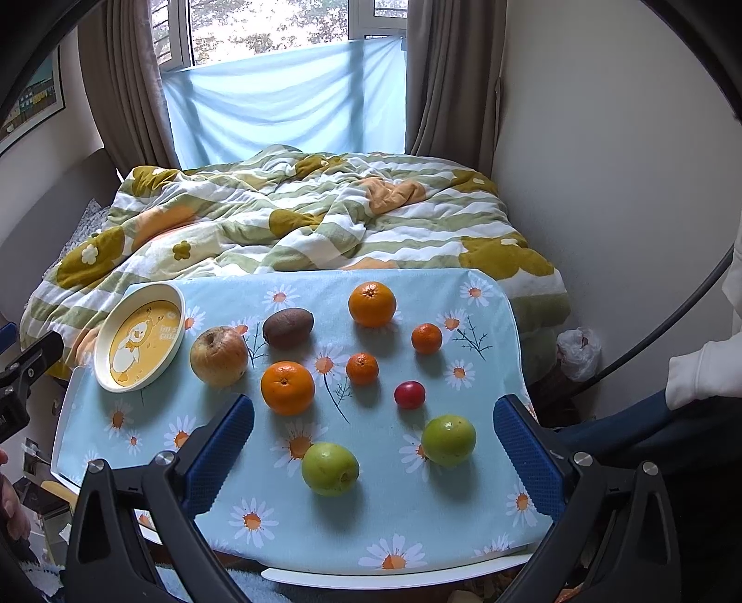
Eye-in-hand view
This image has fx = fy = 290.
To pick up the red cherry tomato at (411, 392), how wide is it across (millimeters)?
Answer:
33 mm
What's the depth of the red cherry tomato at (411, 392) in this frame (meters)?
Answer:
0.29 m
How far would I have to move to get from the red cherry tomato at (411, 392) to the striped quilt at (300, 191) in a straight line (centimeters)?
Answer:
93 cm
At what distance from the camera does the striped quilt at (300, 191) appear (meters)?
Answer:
0.97 m
